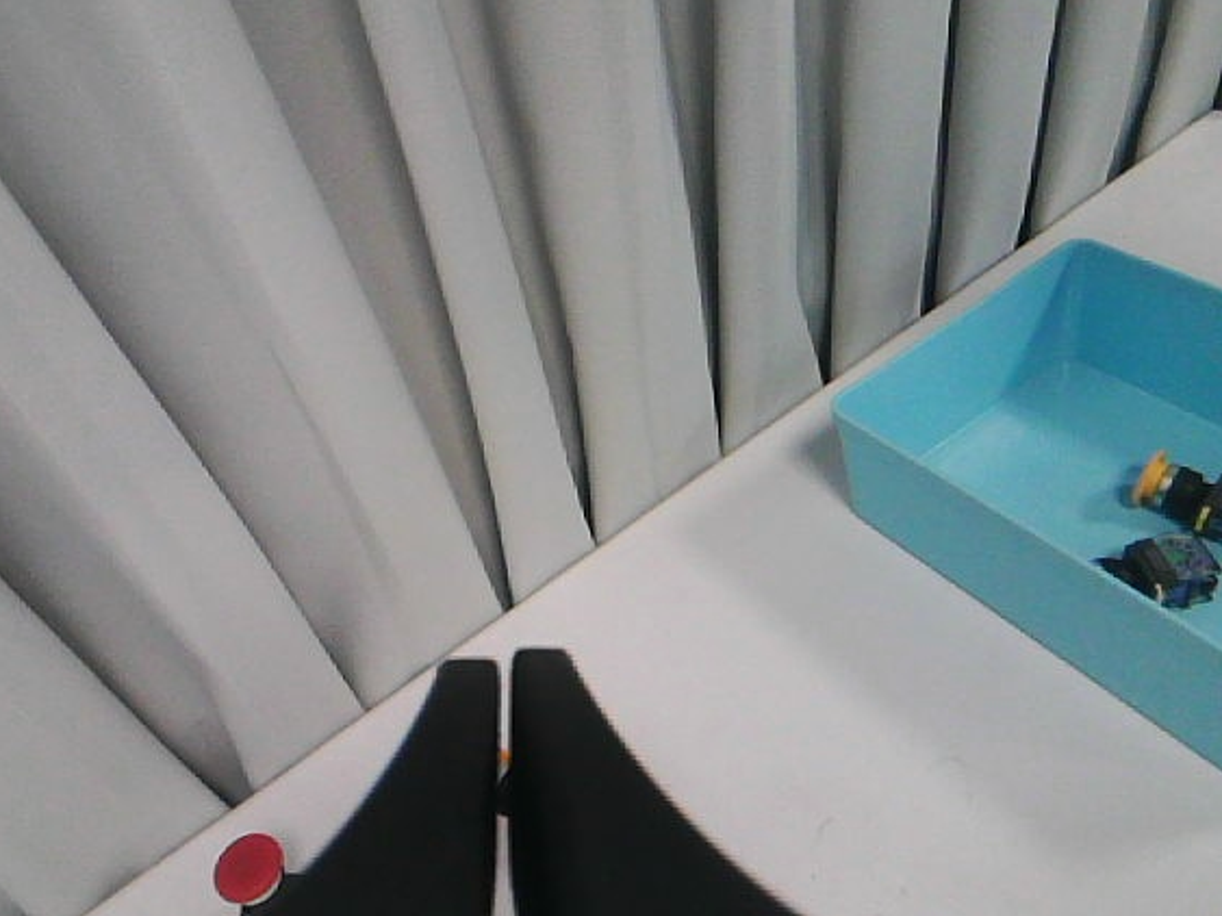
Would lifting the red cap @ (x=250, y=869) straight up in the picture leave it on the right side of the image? no
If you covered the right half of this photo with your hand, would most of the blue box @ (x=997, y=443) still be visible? no
